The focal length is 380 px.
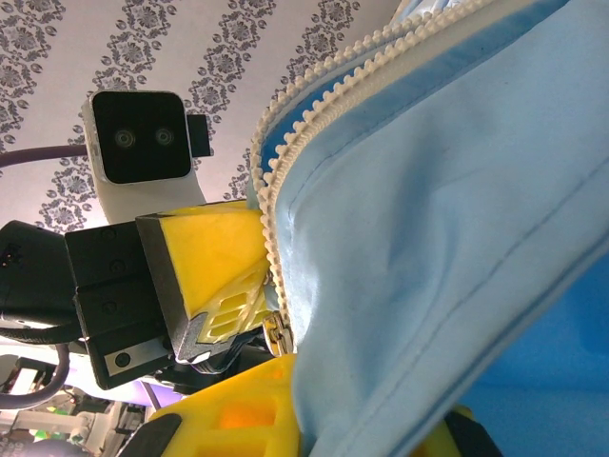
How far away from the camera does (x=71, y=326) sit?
0.211 metres

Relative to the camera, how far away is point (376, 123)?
78mm

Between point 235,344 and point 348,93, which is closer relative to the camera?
point 348,93

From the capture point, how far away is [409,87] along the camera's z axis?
7.8cm

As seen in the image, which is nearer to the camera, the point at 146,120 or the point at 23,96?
the point at 146,120

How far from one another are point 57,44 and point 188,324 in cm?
64.2

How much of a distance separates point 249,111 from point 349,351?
0.667m

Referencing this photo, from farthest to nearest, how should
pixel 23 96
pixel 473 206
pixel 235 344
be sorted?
pixel 23 96
pixel 235 344
pixel 473 206

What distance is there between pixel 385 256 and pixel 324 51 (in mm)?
702

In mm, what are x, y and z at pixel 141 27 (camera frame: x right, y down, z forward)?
(-260, -327, 590)

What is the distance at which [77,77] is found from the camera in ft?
1.917

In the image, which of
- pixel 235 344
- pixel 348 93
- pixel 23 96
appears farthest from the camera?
pixel 23 96

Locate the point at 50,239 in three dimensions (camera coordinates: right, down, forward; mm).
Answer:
(-149, 4, 218)

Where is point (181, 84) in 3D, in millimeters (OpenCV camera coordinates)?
(-210, -252, 632)

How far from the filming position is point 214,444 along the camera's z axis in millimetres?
57

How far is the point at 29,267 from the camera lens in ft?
0.663

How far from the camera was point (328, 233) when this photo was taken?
72mm

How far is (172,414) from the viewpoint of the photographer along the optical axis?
0.063m

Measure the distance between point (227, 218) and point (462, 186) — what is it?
0.073 metres

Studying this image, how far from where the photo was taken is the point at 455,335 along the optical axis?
54 mm

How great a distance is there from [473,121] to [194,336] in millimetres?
108

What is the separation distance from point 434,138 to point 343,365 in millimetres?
44

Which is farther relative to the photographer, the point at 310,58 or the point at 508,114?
the point at 310,58
